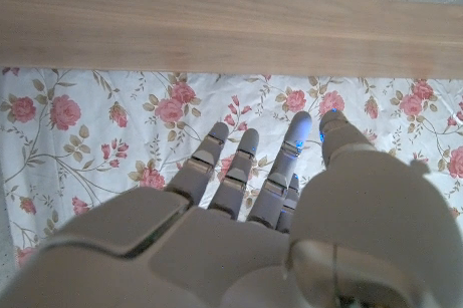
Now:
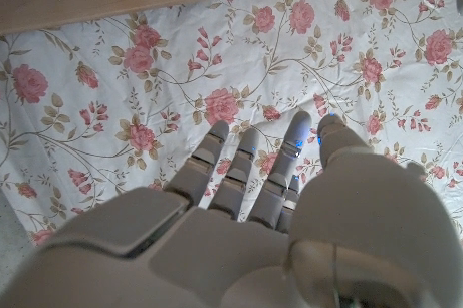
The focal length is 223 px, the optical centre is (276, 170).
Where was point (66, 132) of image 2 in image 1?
[83, 162]
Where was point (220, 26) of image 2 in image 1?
[253, 98]
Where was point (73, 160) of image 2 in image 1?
[81, 189]
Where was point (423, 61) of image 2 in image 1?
[445, 172]
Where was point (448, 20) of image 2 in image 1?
out of view
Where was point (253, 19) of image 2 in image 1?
[285, 98]
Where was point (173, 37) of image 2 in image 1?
[207, 98]
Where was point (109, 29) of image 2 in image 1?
[151, 79]
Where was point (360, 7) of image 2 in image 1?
[389, 109]
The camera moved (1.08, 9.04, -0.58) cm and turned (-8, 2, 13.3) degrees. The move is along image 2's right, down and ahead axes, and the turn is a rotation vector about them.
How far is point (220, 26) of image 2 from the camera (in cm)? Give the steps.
In image 1: (253, 98)
Lens distortion: small, but non-square pixels can throw off triangulation
Depth by eye ≈ 50.0 cm
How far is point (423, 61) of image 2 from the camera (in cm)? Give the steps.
In image 1: (445, 172)
Lens distortion: small, but non-square pixels can throw off triangulation
Depth by eye ≈ 59.0 cm
